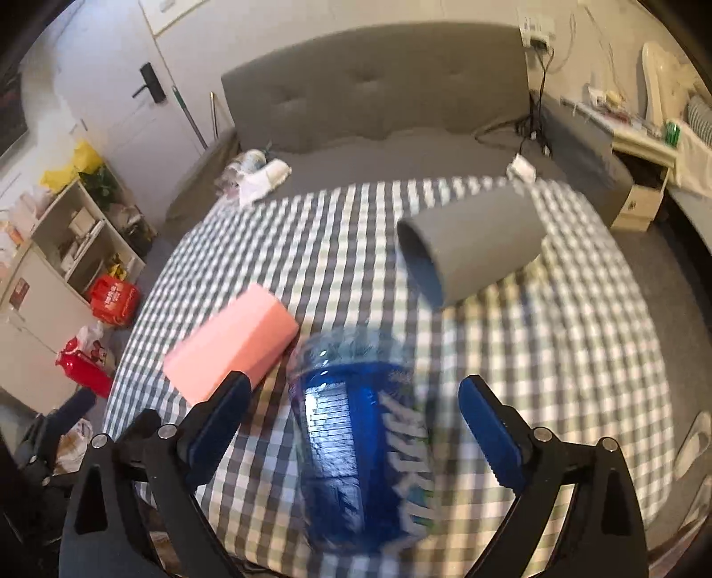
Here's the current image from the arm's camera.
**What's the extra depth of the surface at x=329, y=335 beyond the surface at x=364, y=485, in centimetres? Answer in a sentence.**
The gap is 4.5 centimetres.

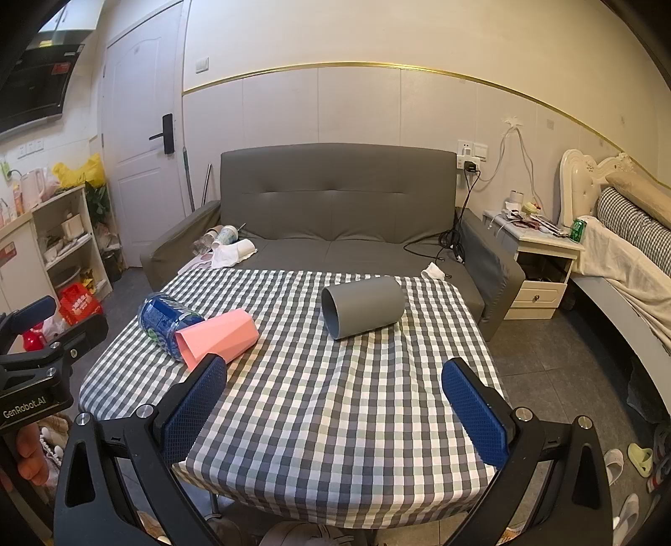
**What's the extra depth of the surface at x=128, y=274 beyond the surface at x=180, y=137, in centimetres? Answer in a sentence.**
The gap is 43.8 centimetres.

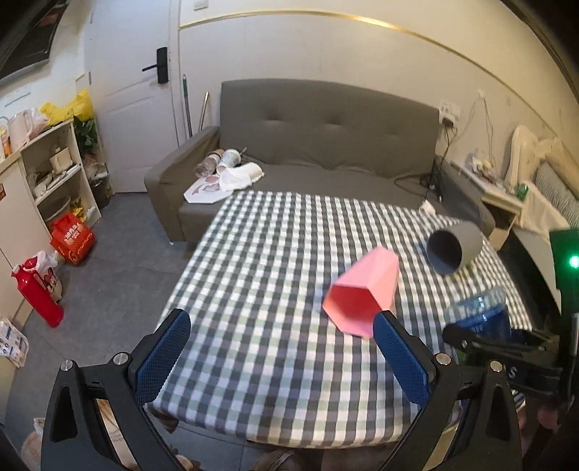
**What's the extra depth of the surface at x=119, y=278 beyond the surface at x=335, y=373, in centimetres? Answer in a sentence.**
The gap is 70.0 centimetres.

